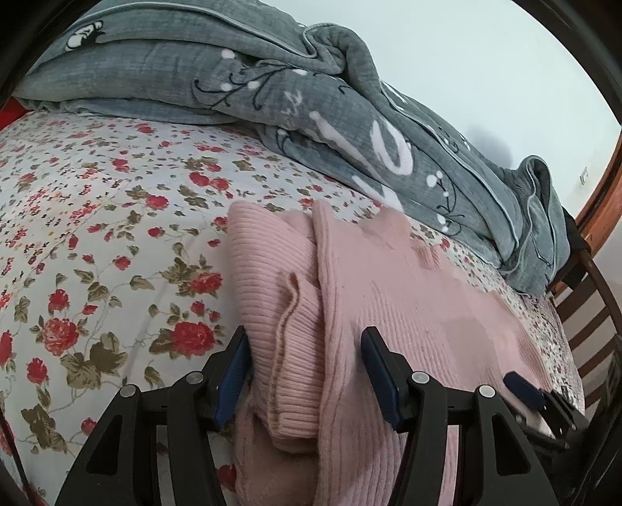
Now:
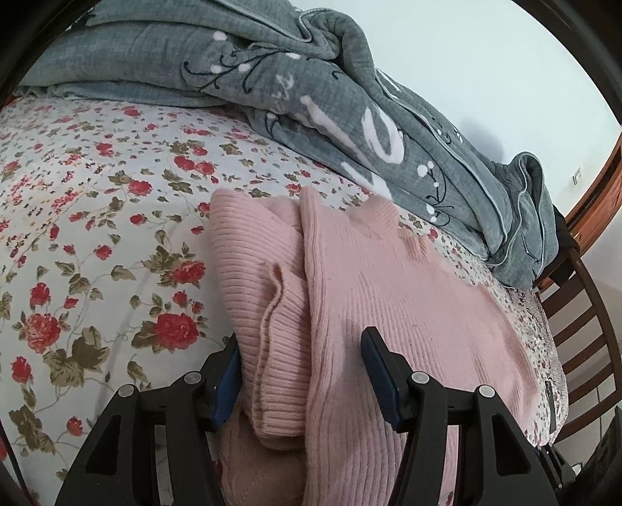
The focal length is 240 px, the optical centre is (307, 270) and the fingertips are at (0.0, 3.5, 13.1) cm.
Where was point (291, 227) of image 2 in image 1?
[306, 239]
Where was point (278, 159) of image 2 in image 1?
[290, 175]
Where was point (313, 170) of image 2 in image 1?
[325, 185]
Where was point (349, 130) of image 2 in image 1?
[358, 144]
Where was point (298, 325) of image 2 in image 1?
[313, 332]
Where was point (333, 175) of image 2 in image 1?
[345, 189]
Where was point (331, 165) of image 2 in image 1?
[342, 179]
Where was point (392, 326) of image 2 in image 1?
[405, 332]
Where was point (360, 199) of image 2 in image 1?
[372, 211]
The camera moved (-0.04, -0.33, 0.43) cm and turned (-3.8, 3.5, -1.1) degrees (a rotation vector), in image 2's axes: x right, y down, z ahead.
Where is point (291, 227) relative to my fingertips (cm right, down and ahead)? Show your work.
In image 1: (306, 239)
Lens distortion: small
Without the rotation = (306, 239) rotated by (3.8, -3.5, 1.1) degrees = (292, 222)
Parallax in y = 222 − 227 = -5 px, too small to triangulate
Depth by eye ≈ 14.8 cm
Right of the camera = (x − centre x) × depth / focal length = (291 − 307) × 14.8 / 240 = -1.0 cm
Down from the camera = (y − centre y) × depth / focal length = (227 − 270) × 14.8 / 240 = -2.7 cm
Offset = (right, down, depth) − fingertips = (-1.0, -2.7, 14.8) − (0.0, 3.5, 13.1) = (-1.0, -6.2, 1.7) cm
Is that point where the fingertips would close? no
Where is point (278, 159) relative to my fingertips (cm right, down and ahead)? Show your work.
In image 1: (290, 175)
Lens distortion: small
Without the rotation = (290, 175) rotated by (3.8, -3.5, 1.1) degrees = (277, 155)
Parallax in y = 155 − 159 = -4 px, too small to triangulate
Depth by eye ≈ 26.5 cm
Right of the camera ≈ -3.4 cm
Down from the camera ≈ -13.3 cm
Offset = (right, down, depth) − fingertips = (-3.4, -13.3, 26.5) − (0.0, 3.5, 13.1) = (-3.4, -16.8, 13.4) cm
Is that point where the fingertips would close? no
